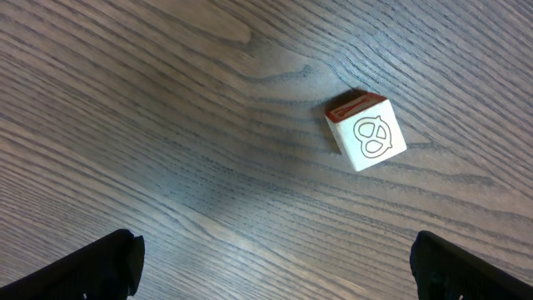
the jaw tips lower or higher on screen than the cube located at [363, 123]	lower
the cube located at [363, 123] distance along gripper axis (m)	0.060
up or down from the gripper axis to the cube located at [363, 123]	up
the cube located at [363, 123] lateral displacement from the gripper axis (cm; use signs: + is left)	-5.0
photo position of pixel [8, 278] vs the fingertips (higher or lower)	lower
